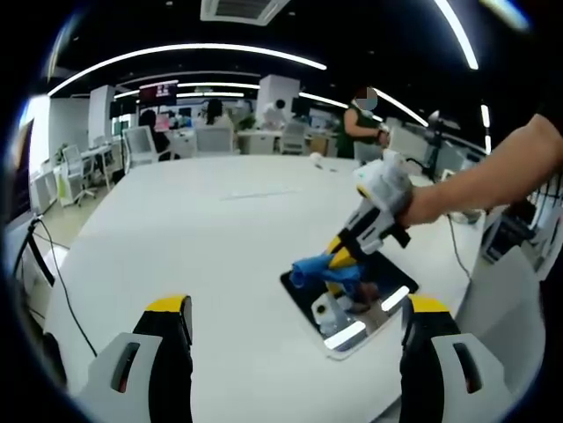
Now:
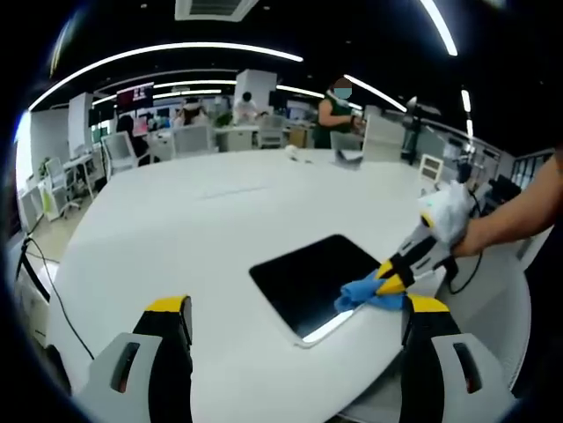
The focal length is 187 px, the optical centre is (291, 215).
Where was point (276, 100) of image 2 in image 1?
[299, 108]
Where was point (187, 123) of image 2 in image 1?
[210, 124]
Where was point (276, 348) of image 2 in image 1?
[307, 360]
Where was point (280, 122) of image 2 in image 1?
[302, 130]
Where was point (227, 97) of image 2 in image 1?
[249, 101]
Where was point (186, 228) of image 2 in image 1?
[210, 228]
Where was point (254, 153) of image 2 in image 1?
[276, 158]
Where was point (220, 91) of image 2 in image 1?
[242, 94]
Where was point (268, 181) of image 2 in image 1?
[295, 187]
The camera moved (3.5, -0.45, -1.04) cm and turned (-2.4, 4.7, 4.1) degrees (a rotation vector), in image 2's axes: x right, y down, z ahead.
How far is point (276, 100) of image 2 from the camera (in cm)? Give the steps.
Match in image 1: (299, 108)
Lens distortion: too large to triangulate
Depth ≈ 361.2 cm
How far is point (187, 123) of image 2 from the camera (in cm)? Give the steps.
Match in image 1: (210, 124)
Lens distortion: too large to triangulate
Depth ≈ 156.1 cm
